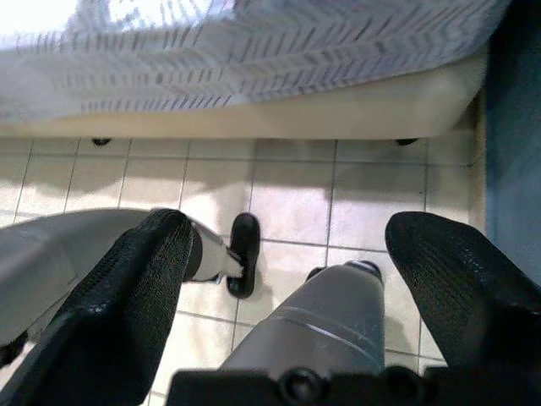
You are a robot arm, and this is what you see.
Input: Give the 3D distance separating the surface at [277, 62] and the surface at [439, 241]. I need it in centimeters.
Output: 37.9 cm.
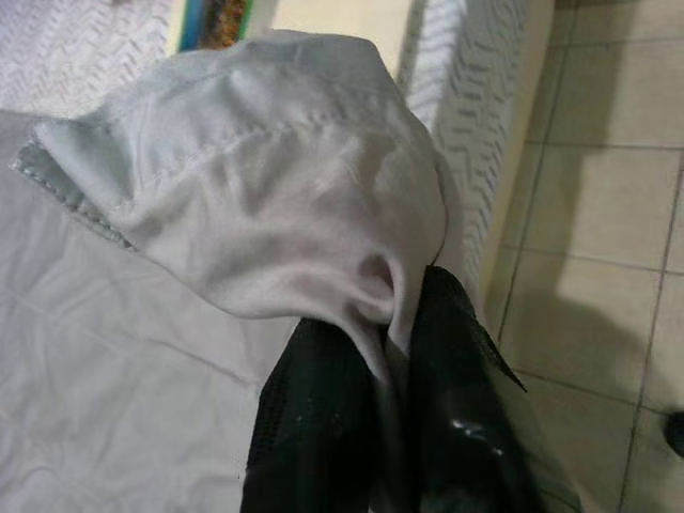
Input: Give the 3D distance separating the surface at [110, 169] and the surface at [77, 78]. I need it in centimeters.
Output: 66.5 cm.
